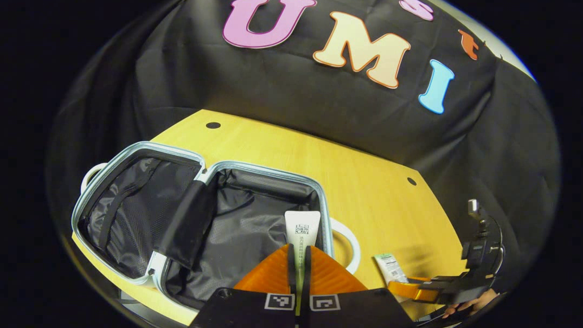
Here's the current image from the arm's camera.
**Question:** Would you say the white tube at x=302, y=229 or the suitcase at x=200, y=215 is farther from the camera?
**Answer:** suitcase

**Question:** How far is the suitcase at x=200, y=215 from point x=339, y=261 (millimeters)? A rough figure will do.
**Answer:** 257

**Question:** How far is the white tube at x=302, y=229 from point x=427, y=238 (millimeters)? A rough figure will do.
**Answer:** 473

